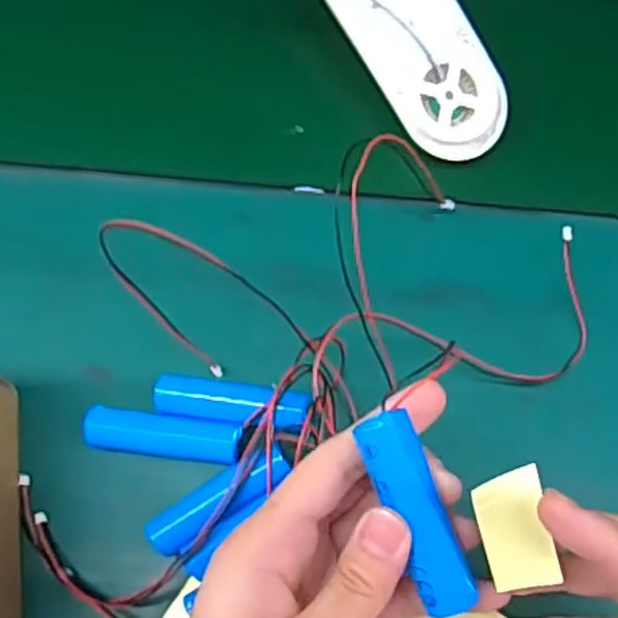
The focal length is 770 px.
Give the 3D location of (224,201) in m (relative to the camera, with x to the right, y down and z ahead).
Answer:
(-0.038, -0.049, 0.414)

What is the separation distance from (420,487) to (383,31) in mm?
247

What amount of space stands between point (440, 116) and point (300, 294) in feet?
0.352

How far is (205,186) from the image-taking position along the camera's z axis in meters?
0.417

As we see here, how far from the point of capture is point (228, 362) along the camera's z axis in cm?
37.6

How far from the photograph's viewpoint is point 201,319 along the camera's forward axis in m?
0.377

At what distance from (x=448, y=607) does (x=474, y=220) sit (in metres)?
0.203

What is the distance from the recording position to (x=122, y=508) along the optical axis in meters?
0.365

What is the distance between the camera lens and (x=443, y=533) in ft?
0.746

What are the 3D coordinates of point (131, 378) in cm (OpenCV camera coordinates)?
(-7.9, 3.5, 38.0)

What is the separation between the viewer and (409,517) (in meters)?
0.227

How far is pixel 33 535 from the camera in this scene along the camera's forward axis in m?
0.356

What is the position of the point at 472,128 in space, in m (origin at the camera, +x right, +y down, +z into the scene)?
(0.081, -0.084, 0.388)

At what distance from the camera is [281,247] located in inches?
15.93

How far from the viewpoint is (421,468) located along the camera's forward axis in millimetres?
231
